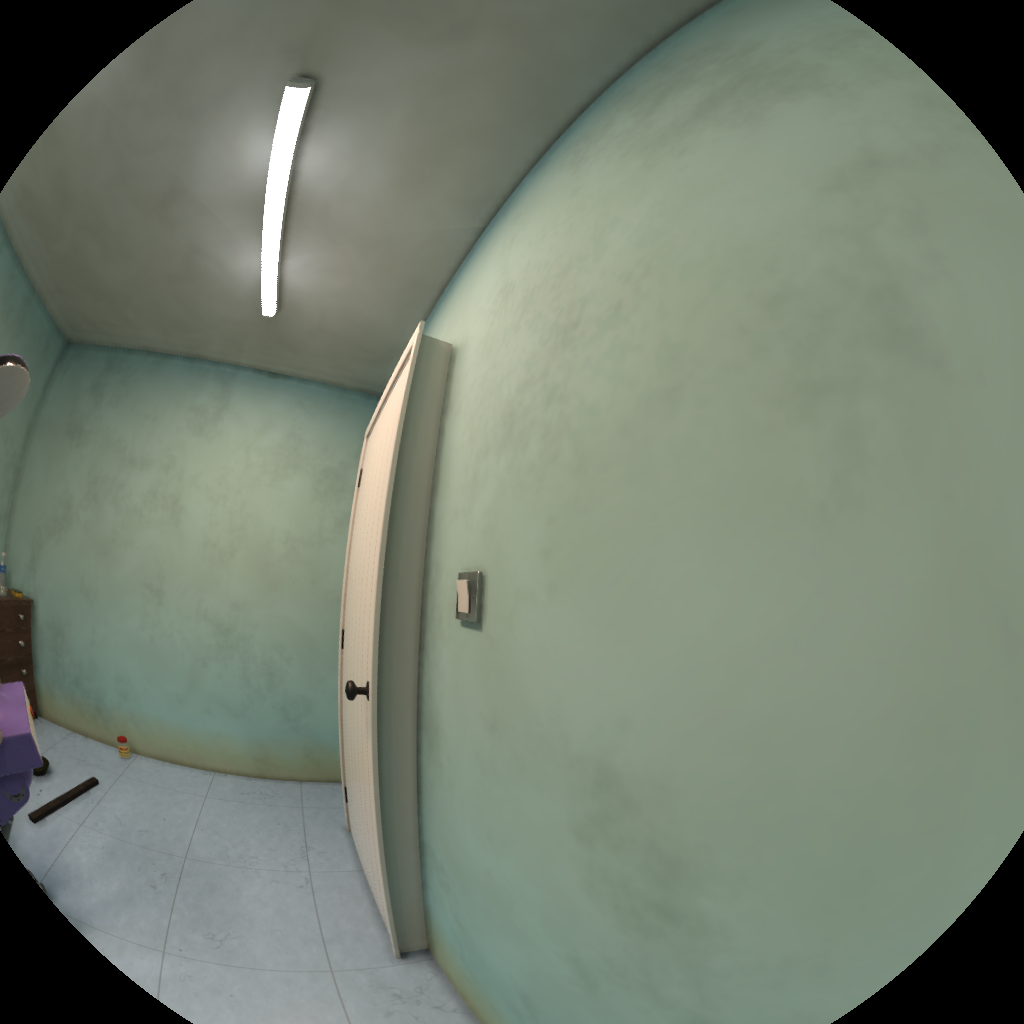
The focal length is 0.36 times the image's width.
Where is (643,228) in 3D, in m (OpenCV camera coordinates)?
(0.177, -0.382, 0.363)

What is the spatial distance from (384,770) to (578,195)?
1347 millimetres

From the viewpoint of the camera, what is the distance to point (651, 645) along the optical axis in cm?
29.0

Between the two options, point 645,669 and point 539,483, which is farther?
point 539,483

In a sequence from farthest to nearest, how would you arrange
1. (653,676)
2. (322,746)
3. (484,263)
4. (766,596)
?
(322,746) > (484,263) > (653,676) > (766,596)

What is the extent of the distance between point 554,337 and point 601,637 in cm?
43.4

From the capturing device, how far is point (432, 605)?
30.59 inches

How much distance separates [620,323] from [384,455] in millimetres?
849

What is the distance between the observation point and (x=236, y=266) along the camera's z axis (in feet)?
3.388

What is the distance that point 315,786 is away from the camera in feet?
4.966

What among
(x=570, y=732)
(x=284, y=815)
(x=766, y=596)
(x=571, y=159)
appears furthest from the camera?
(x=284, y=815)

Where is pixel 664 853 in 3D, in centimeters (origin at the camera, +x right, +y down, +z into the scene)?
(13.7, 30.7, 20.3)

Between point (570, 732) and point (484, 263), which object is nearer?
point (570, 732)

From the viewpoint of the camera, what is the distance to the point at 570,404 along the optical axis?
0.457m

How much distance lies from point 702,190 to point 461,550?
0.698 m

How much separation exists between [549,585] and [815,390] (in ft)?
1.146

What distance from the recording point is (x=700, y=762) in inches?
8.47

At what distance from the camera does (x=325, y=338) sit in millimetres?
1644

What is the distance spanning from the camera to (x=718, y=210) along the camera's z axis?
25.8cm

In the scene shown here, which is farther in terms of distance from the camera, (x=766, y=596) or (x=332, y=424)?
(x=332, y=424)

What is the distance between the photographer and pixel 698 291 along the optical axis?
28.9 cm

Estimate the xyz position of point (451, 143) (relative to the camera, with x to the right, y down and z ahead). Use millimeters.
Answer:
(-186, -1135, 696)

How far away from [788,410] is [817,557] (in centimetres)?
11.0
